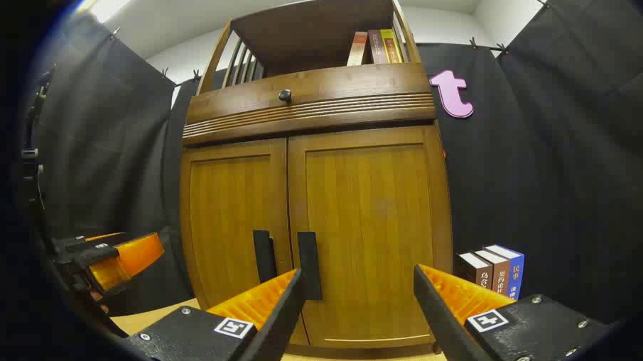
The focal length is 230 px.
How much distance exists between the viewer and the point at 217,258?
46.0 centimetres

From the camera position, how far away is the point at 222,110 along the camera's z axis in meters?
0.491

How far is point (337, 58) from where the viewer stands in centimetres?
91.6

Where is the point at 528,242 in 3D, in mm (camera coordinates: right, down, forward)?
(946, 369, 697)

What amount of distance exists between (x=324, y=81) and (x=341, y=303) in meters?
0.516

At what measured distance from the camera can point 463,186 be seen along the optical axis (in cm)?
84.2

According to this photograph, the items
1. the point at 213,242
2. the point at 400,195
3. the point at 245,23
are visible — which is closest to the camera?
the point at 400,195

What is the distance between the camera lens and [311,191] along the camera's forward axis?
0.419m

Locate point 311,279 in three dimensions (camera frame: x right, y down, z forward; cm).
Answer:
(-2.2, 20.0, 37.1)

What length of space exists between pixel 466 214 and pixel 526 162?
1.461 ft

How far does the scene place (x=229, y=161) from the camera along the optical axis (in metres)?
0.478

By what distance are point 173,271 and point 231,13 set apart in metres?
2.673

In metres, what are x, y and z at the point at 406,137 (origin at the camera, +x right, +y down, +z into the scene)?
(0.152, -0.087, 0.384)

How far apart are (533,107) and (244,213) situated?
136.1cm

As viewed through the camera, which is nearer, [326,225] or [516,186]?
[326,225]

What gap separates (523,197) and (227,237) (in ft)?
3.829

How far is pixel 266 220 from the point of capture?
0.446 m

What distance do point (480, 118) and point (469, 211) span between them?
511 millimetres

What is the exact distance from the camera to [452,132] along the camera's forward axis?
88.7cm

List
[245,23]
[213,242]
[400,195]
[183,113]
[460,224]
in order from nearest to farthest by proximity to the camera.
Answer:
[400,195] < [213,242] < [245,23] < [460,224] < [183,113]

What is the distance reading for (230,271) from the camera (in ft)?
1.480

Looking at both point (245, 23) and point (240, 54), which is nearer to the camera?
point (245, 23)

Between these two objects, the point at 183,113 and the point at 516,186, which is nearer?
the point at 516,186
